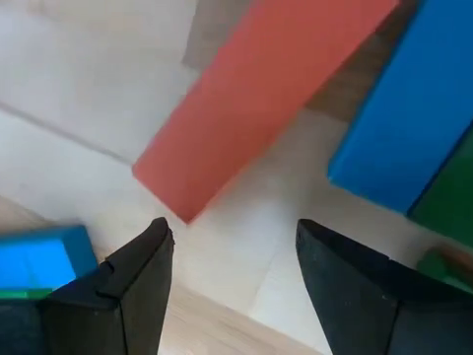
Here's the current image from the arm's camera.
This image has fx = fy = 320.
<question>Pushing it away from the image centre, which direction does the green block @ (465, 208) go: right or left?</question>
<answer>right</answer>
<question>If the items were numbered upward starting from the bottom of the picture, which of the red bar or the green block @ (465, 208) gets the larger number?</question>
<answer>the red bar</answer>
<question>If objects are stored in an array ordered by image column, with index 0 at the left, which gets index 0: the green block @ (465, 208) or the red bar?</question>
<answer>the red bar</answer>
